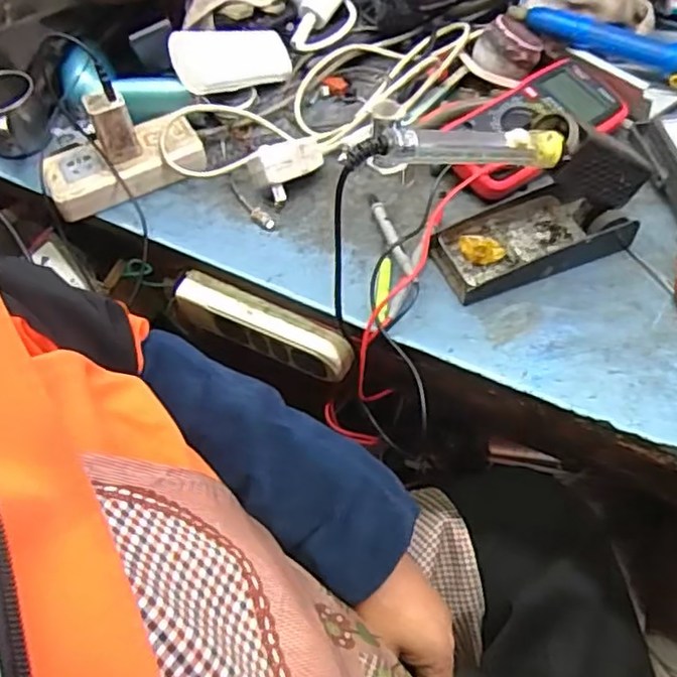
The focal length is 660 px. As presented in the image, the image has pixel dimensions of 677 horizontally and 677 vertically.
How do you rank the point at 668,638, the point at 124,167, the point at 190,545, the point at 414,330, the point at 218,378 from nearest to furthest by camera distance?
1. the point at 190,545
2. the point at 218,378
3. the point at 414,330
4. the point at 124,167
5. the point at 668,638

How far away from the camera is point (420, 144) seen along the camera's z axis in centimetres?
42.2

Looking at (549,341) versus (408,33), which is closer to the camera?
(549,341)

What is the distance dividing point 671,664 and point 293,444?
0.917 meters

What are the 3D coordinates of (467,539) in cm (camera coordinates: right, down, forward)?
(11.8, 18.3, 60.3)

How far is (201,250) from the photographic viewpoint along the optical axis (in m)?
0.611

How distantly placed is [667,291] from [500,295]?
0.444 feet

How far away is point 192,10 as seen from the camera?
28.00 inches

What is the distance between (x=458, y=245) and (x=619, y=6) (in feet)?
1.155

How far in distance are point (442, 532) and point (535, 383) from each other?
0.601 feet

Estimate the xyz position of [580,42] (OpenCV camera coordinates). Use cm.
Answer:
(25.2, -30.7, 69.0)

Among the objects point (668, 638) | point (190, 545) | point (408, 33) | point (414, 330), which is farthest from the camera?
point (668, 638)

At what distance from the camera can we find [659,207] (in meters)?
0.604

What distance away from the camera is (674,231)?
59.0 cm

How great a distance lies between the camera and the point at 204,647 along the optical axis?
25.0 cm

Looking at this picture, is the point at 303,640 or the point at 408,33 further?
the point at 408,33

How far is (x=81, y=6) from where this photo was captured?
697 millimetres

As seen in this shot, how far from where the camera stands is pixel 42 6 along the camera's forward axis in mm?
707

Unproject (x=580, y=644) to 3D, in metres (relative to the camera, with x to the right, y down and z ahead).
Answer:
(0.196, 0.248, 0.538)

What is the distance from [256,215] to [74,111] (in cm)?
27.0

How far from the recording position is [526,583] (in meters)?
0.563

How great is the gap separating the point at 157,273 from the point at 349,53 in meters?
0.324

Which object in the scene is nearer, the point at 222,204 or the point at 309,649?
the point at 309,649
